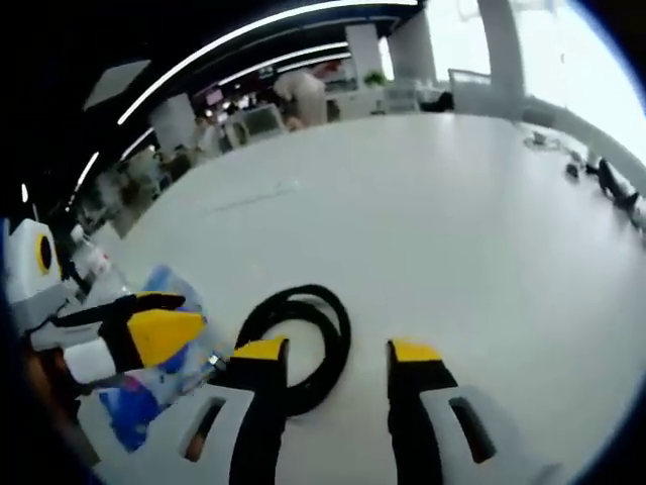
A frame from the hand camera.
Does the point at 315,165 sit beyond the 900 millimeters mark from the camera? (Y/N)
N.
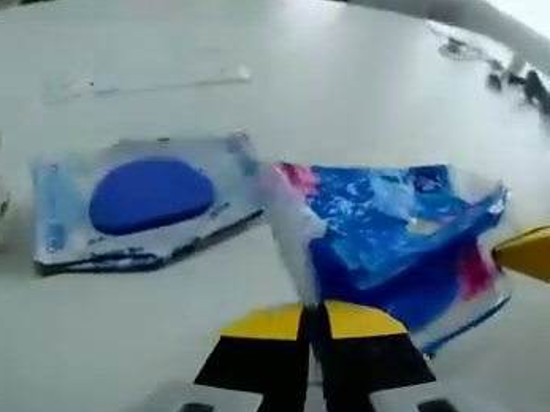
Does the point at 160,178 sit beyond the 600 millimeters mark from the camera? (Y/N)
N.
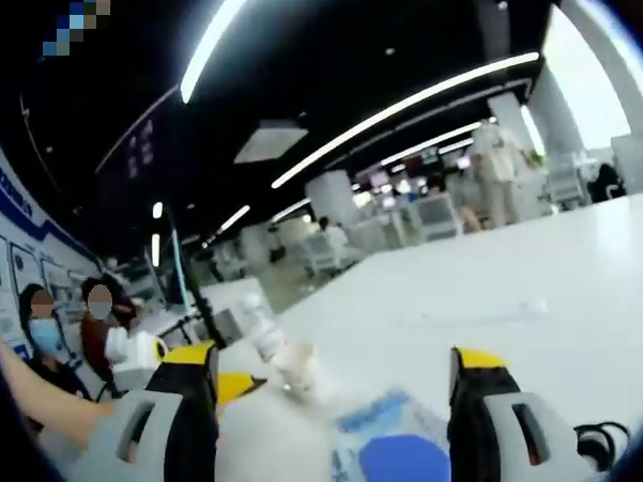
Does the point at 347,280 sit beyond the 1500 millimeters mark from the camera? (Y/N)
N.
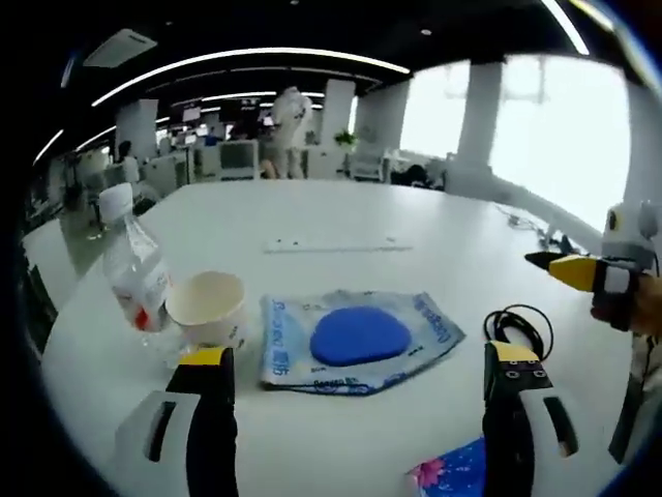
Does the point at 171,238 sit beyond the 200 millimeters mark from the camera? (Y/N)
Y.
